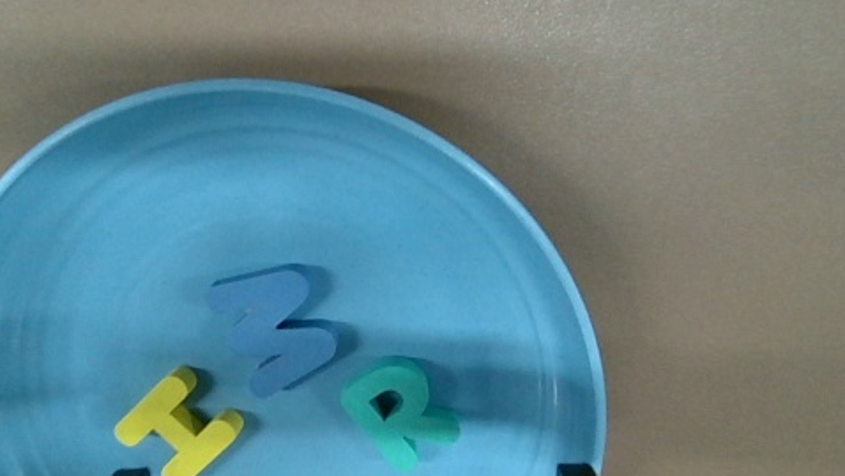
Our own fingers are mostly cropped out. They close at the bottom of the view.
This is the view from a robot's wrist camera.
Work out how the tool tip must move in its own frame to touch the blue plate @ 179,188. Left by 54 mm, up by 66 mm and forward by 46 mm.
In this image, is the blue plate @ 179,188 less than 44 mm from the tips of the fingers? No.
